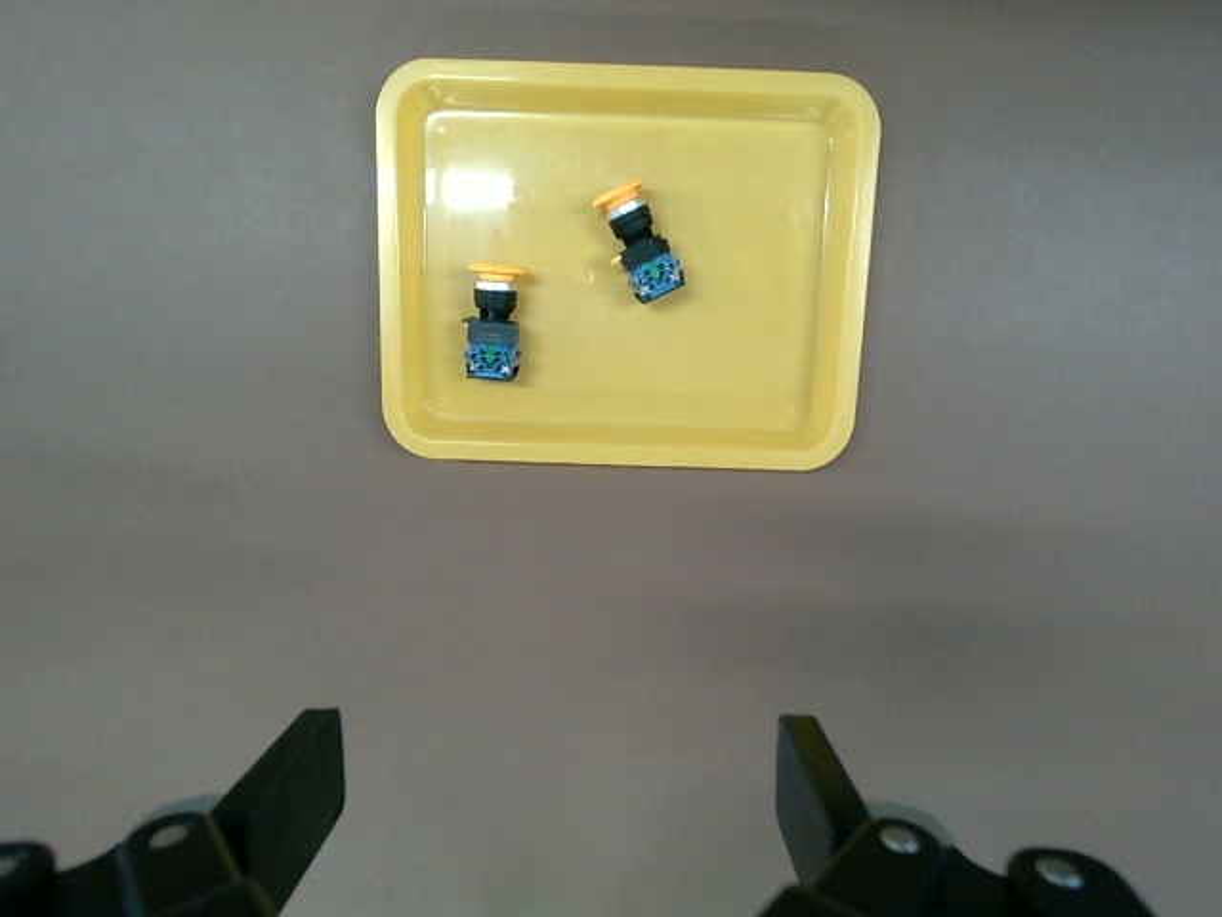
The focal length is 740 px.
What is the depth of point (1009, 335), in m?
0.537
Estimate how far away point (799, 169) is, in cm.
51.6
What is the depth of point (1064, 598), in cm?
57.5
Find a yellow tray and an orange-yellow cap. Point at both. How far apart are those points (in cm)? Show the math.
Yellow tray: pixel (728, 373), depth ~ 54.3 cm
Orange-yellow cap: pixel (631, 190), depth ~ 49.4 cm
Difference in the image plane ~ 13.8 cm
Depth difference = 54.3 - 49.4 = 4.9 cm
Total distance = sqrt(difference in the image plane**2 + depth difference**2) = sqrt(13.8**2 + 4.9**2) = 14.6 cm
